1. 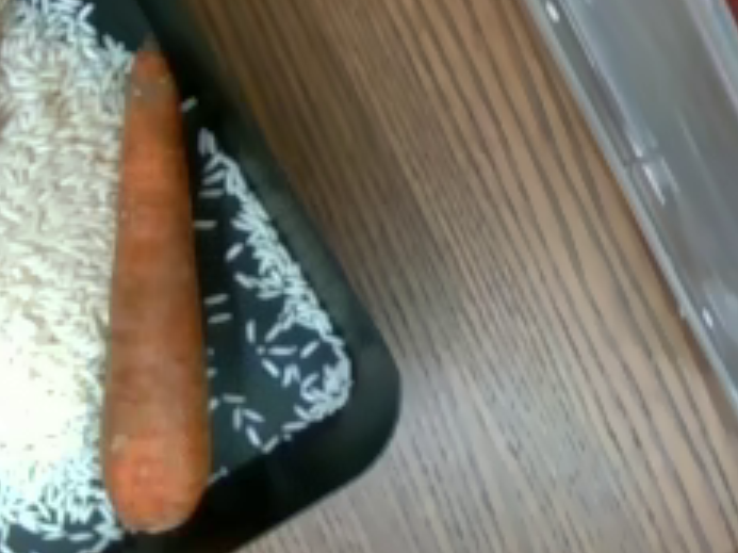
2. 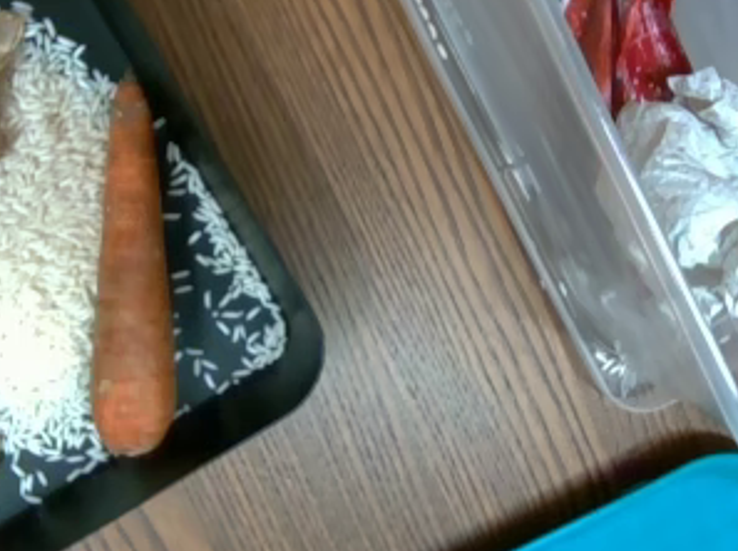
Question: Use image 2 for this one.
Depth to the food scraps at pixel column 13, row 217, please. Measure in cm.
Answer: 27.0

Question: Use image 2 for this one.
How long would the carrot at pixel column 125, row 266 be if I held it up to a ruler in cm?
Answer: 12.6

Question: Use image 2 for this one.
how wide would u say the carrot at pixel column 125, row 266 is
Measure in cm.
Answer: 2.3

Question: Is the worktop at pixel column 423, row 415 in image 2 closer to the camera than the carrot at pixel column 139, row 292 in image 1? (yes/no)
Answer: no

